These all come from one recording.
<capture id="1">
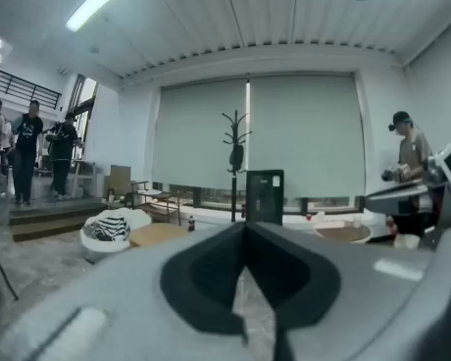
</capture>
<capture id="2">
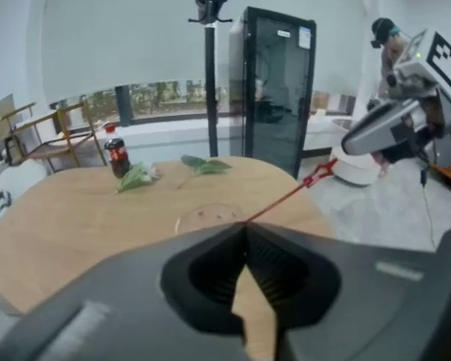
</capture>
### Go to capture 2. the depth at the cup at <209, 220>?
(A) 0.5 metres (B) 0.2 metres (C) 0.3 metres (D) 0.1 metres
(C)

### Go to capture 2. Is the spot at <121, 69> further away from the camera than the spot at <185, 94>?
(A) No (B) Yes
(A)

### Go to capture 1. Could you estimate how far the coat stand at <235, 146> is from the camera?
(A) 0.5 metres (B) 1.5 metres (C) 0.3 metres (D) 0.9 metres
(B)

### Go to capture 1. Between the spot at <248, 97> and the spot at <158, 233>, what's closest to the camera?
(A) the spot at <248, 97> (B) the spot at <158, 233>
(B)

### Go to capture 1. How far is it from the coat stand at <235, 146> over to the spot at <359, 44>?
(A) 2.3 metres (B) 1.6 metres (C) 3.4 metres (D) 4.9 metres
(A)

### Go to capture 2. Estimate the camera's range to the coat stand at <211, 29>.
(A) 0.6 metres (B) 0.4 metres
(B)

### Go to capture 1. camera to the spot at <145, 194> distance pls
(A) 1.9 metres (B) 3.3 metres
(A)

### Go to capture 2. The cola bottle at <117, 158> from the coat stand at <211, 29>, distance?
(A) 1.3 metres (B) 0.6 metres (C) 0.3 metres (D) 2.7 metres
(B)

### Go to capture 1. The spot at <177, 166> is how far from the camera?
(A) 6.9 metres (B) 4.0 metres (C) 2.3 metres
(C)

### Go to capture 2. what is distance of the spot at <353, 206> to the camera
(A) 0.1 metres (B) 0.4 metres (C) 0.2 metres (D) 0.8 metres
(D)

